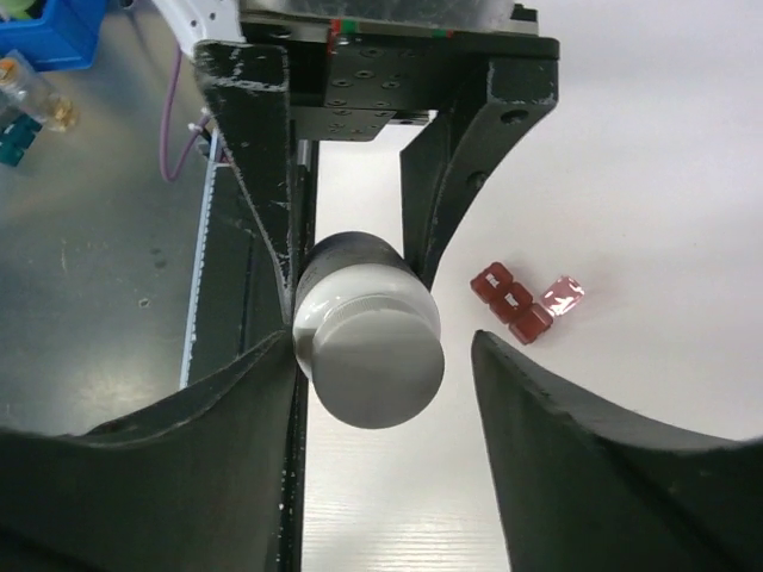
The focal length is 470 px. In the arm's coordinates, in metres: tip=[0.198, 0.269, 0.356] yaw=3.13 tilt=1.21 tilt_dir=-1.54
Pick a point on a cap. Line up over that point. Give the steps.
Cap: pixel (377, 352)
Where the gripper would land: (383, 341)
Offset right in the image: about 0.000 m
Offset up in the image: about -0.006 m
Image right, in the arm's axes = (cos(yaw), sin(yaw)) = (cos(3.13), sin(3.13)) = (-1.000, 0.012)
Image up, in the arm's axes = (-sin(yaw), cos(yaw)) = (-0.012, -1.000)
Move = offset right * image right + offset up * image up = 0.000 * (-1.000, 0.012) + (-0.006) * (-0.012, -1.000) = (0.000, 0.006) m
Goal = tip + move = (0.198, 0.269) + (0.000, 0.006) = (0.198, 0.275) m
Length of the move = sqrt(0.000^2 + 0.006^2) = 0.006 m
Lined up to begin with (within 0.02 m)? 0.006 < 0.02, so yes
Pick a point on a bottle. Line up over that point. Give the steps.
Bottle: pixel (366, 318)
Where the gripper would land: (383, 341)
Offset right in the image: about -0.002 m
Offset up in the image: about 0.003 m
Image right, in the arm's axes = (cos(yaw), sin(yaw)) = (cos(3.13), sin(3.13)) = (-1.000, 0.012)
Image up, in the arm's axes = (-sin(yaw), cos(yaw)) = (-0.012, -1.000)
Move = offset right * image right + offset up * image up = -0.002 * (-1.000, 0.012) + 0.003 * (-0.012, -1.000) = (0.002, -0.003) m
Goal = tip + move = (0.198, 0.269) + (0.002, -0.003) = (0.200, 0.266) m
Length of the move = sqrt(0.002^2 + (-0.003)^2) = 0.004 m
Lined up to begin with (within 0.02 m)? 0.004 < 0.02, so yes
